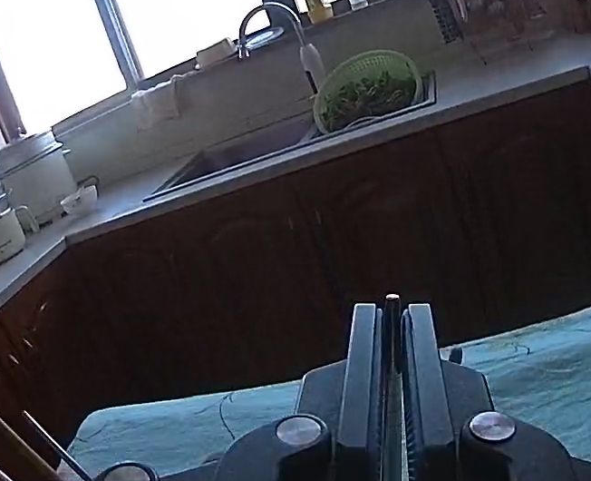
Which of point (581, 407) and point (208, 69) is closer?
point (581, 407)

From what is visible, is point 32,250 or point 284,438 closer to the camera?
point 284,438

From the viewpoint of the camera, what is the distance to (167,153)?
189.8 centimetres

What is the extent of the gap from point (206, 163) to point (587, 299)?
1.153 m

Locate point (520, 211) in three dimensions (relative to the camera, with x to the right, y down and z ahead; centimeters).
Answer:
(50.9, -5.9, 119.3)

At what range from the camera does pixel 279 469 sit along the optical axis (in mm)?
74

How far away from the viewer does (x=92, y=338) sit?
1511mm

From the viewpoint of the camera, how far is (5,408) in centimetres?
115.6

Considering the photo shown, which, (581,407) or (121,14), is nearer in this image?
(581,407)

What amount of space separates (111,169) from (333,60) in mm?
923

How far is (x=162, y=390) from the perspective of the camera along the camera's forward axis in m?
1.658

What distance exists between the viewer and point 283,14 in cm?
159.1

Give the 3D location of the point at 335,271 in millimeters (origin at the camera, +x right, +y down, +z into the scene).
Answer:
(97, 76, 1355)

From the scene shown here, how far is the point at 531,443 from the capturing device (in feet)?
0.236

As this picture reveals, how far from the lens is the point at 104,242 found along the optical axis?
4.787 ft

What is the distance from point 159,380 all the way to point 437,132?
1094 millimetres

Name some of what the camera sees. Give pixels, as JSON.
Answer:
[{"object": "thin dark utensil", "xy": [393, 302]}]

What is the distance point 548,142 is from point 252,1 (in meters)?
1.159
